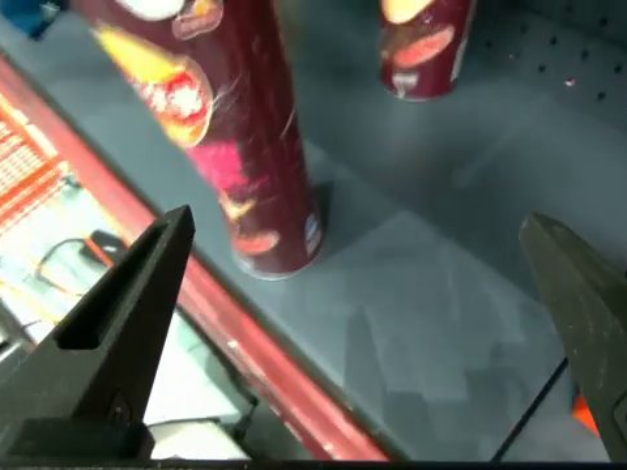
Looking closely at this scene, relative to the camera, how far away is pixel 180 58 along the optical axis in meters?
0.137

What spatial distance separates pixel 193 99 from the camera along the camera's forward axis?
5.99 inches

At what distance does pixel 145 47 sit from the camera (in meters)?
0.134

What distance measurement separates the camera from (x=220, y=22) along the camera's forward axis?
0.132 metres

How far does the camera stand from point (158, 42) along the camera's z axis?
0.430 ft

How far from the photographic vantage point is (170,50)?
13.4 centimetres
